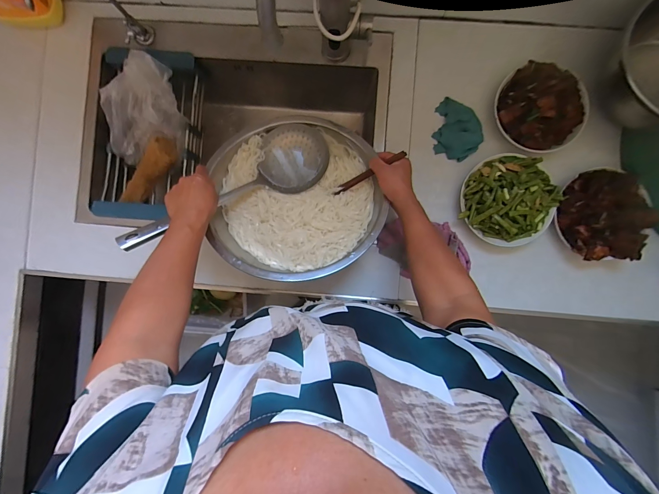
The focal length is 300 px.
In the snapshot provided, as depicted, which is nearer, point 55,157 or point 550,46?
point 550,46

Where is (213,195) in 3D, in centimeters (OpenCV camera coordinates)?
(-19.3, -8.6, 49.7)

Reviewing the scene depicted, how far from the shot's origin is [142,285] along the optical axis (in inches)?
14.37

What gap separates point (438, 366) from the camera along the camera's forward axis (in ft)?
0.742

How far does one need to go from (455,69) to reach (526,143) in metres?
0.203

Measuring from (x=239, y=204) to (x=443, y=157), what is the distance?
0.428m

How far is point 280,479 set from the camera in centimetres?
16.1

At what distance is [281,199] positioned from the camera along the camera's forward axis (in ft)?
1.937

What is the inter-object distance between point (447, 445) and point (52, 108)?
3.012 ft

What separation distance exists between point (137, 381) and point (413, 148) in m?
0.594

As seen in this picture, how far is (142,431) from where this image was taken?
8.75 inches

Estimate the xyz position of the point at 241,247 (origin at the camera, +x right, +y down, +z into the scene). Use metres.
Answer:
(-0.170, 0.000, 0.582)

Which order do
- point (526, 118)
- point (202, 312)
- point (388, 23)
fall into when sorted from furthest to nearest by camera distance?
point (202, 312)
point (388, 23)
point (526, 118)

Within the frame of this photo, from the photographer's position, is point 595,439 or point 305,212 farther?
point 305,212

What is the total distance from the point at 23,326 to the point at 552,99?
1157 millimetres

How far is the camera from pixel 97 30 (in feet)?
2.139

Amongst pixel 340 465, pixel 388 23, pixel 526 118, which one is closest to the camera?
pixel 340 465

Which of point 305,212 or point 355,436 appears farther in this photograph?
point 305,212

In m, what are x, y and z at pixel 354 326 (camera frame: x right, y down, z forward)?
(0.024, 0.075, 0.284)

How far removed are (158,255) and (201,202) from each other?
10.6 cm

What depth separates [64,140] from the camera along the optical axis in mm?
656

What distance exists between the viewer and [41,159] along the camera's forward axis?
2.143 feet

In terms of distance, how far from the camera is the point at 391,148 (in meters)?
0.621
